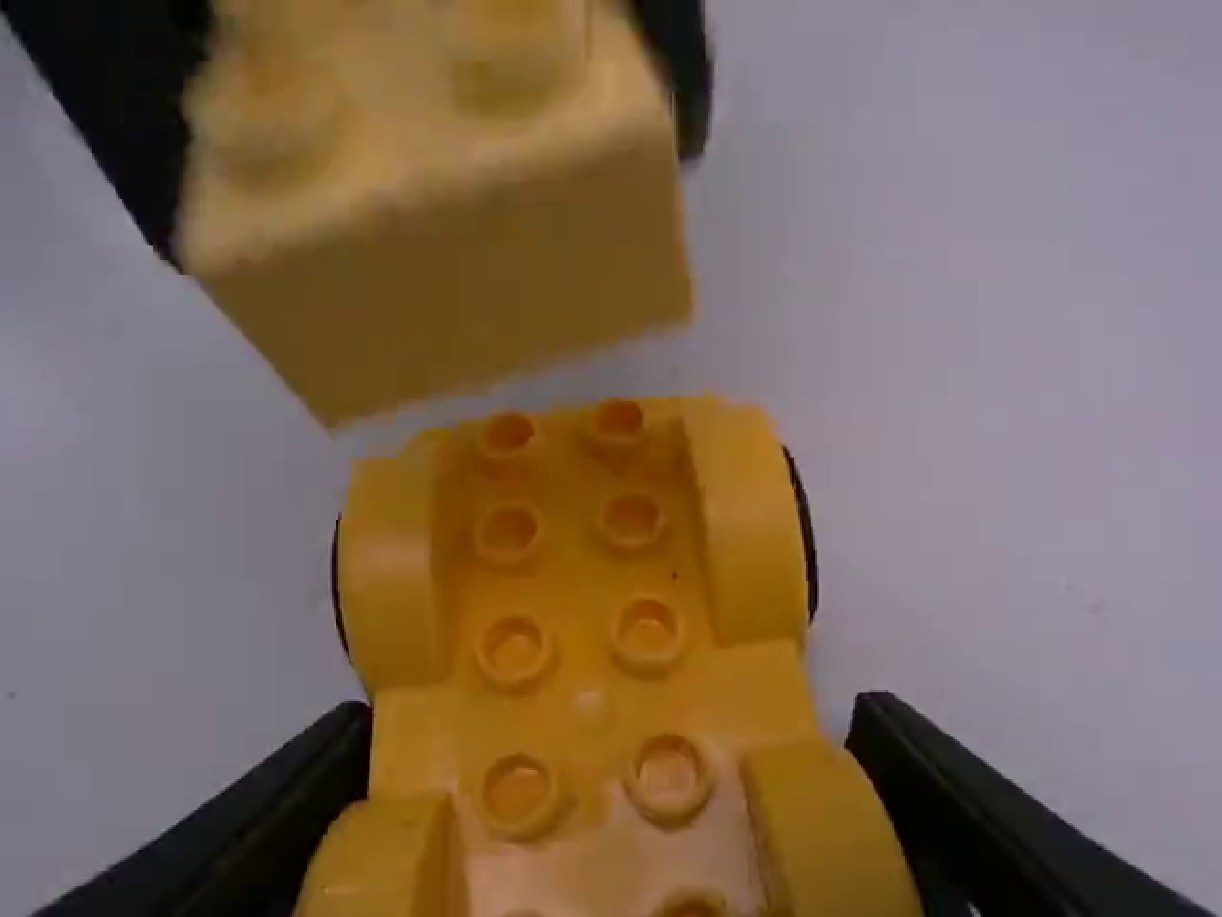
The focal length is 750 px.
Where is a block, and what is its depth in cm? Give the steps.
Position in the image: (430, 199)
Edge pixels: (178, 213), (680, 213)
Size in pixels = 680 - 178 = 502 px
True size: about 3.3 cm
Distance = focal length * true size / size in pixels = 750 * 3.3 / 502 = 4.9 cm
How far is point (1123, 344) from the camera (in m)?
0.136
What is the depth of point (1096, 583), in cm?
11.0
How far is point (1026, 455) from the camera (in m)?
0.124
